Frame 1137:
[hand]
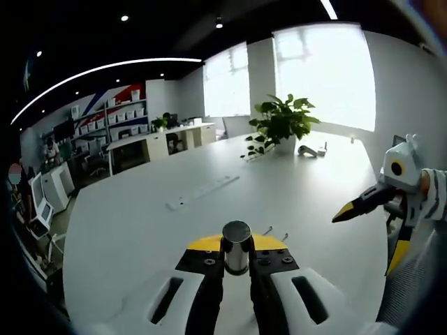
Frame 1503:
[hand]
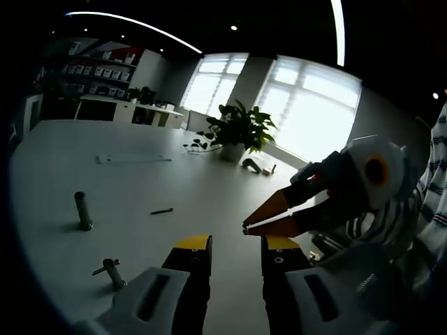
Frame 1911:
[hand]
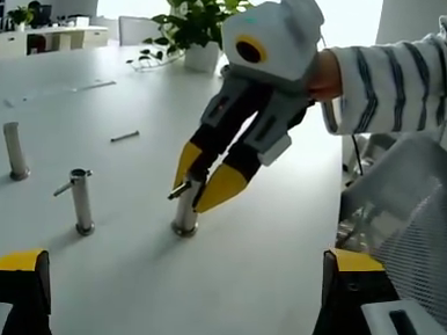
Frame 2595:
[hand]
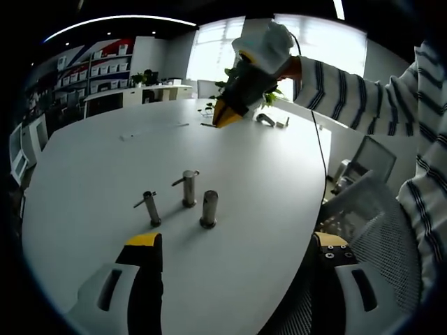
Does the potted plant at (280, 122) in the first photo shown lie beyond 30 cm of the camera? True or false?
true
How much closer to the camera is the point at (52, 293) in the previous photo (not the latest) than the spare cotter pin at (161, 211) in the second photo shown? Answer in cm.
14.7 cm
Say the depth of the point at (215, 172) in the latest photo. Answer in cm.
34.8 cm
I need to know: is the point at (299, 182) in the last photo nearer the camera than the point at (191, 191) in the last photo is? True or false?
false
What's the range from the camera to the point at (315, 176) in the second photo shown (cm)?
14.4 cm
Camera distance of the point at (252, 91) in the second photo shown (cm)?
249.9 cm
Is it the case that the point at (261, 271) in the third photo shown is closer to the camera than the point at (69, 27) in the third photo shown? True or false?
true
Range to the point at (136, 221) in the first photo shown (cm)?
34.5 cm
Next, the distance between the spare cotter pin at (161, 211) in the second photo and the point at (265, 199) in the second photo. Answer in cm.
38.8 cm
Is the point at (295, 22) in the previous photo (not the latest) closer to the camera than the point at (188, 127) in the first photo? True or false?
true
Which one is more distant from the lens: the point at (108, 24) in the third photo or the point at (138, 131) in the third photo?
the point at (108, 24) in the third photo
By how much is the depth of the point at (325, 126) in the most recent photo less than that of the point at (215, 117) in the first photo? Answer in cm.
186.7 cm
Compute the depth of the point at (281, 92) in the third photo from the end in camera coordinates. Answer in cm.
231.3 cm
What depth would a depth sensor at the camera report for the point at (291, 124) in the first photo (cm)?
72.7 cm
